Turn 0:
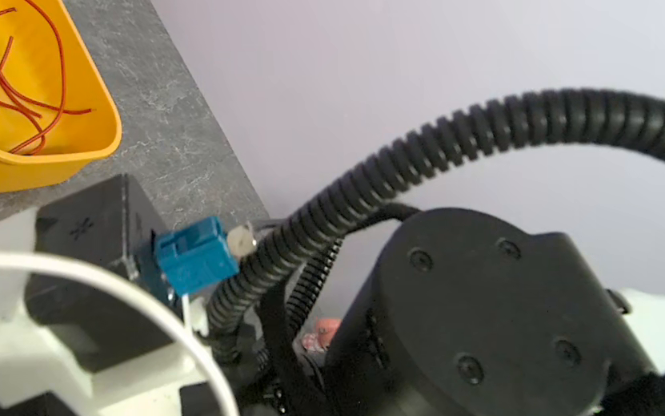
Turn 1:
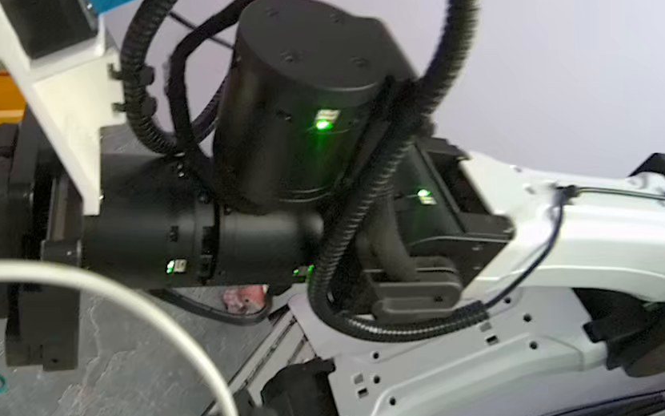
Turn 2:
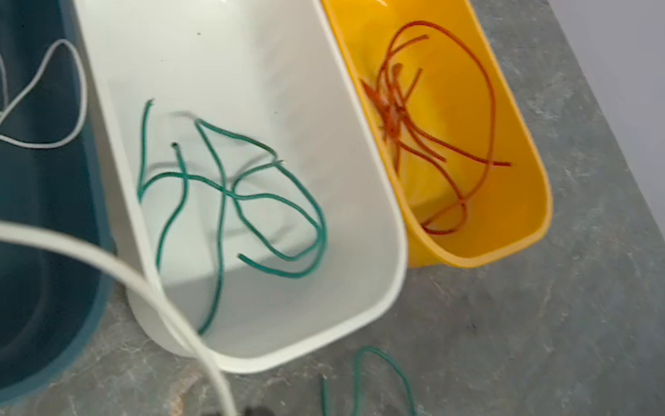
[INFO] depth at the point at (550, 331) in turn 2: 0.509 metres
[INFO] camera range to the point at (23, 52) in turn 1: 0.155 metres
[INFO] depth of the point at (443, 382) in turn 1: 0.441 metres
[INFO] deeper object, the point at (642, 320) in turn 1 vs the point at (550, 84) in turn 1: the point at (550, 84) in turn 1
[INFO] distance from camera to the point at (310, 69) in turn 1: 0.179 metres
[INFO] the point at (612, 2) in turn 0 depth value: 0.640 metres
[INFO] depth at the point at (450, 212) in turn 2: 0.466 metres
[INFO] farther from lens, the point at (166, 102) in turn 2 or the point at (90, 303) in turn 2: the point at (166, 102) in turn 2
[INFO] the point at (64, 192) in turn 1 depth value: 0.191 metres
